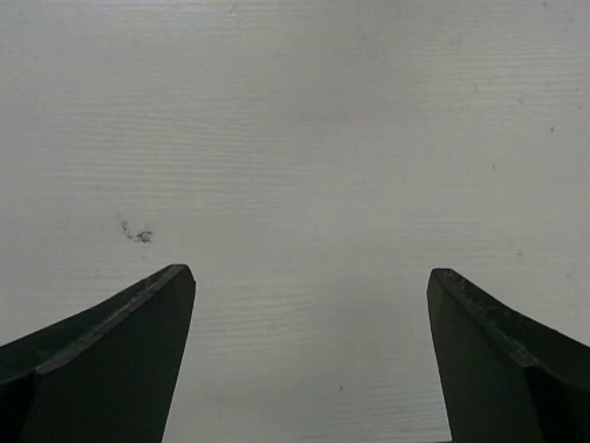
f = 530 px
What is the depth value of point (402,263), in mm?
About 299mm from the camera.
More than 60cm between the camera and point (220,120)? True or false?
false
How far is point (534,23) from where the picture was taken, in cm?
27.6cm, roughly.
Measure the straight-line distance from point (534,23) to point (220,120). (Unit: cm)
They're about 17.6cm apart.
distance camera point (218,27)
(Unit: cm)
It's about 26.8cm away.
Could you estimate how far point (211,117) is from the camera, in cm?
That's 27.7cm.
